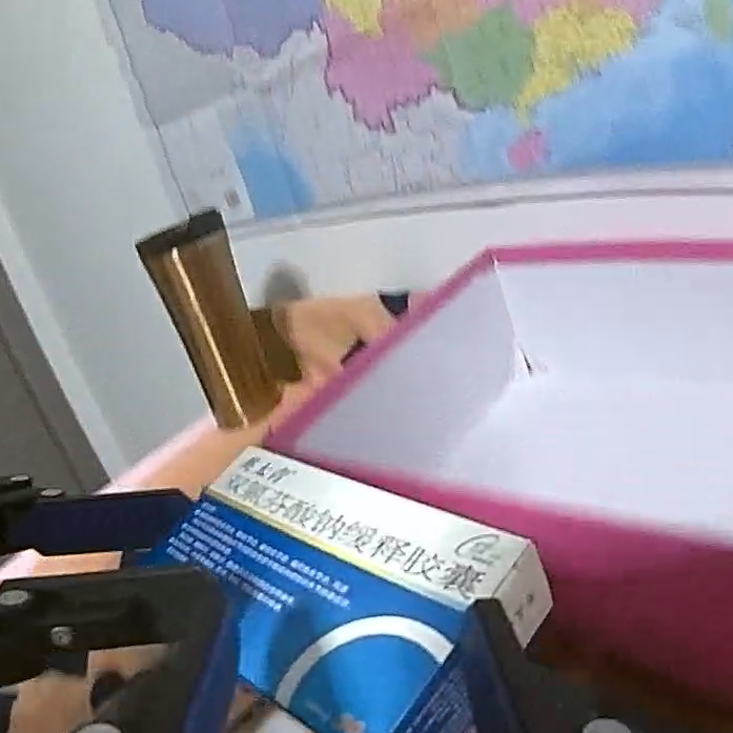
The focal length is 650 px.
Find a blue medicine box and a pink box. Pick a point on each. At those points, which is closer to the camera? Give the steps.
Blue medicine box: at (355, 584), depth: about 15.0 cm
Pink box: at (706, 432), depth: about 35.1 cm
Depths: 15.0 < 35.1
Answer: blue medicine box
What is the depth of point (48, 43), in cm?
76.4
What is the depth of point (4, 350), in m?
1.32
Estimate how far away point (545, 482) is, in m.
0.38
